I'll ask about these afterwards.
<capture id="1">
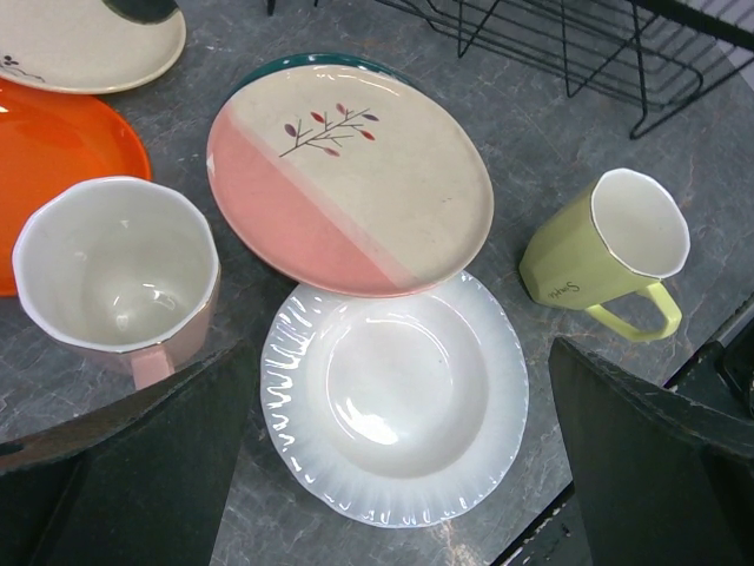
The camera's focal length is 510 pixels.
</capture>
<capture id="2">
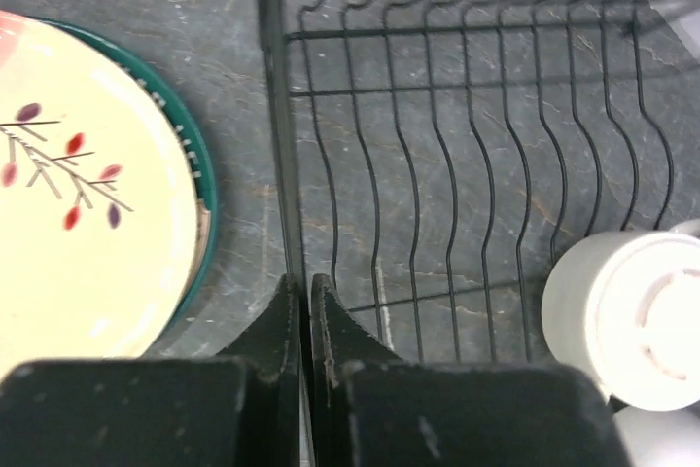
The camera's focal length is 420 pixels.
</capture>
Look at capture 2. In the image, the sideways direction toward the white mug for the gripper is right.
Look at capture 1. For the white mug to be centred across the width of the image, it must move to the right.
